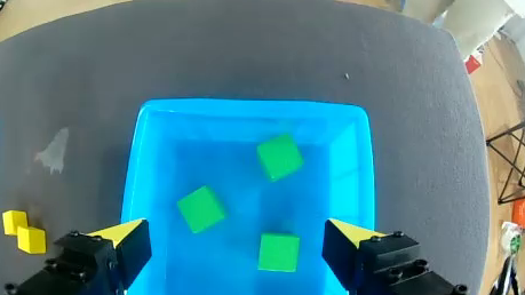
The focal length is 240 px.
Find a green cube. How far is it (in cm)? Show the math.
Position in the image: (200, 208)
Opposite edges: (192, 193), (211, 226)
Span in pixels = √((211 - 192)² + (226 - 193)²) = 38 px
Physical span ≈ 3.1 cm
Distance = focal length × physical span / span in pixels = 240 × 3.1 / 38 = 19.6 cm
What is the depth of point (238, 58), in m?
0.260
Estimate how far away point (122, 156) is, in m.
0.236
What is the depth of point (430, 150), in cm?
21.7
